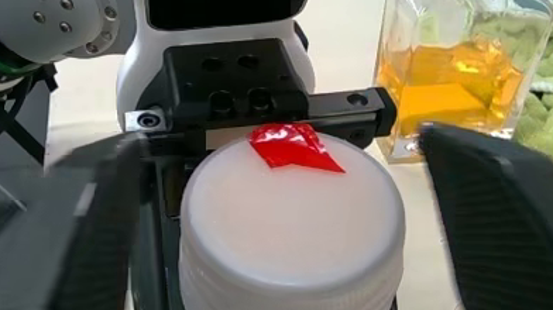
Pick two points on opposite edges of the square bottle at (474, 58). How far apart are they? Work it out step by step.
True size ≈ 10.0 cm
Endpoints: (378, 43), (535, 68)
Size in the image = √((535 − 378)² + (68 − 43)²) = 159 px
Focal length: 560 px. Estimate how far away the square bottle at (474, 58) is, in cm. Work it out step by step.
Distance = focal length × true size / size in the image = 560 × 10.0 / 159 = 35.2 cm
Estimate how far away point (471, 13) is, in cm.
33.8
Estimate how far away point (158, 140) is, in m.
0.137
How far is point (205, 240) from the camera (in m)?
0.090
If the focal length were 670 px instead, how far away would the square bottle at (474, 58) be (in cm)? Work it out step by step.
Distance = focal length × true size / size in the image = 670 × 10.0 / 159 = 42.1 cm
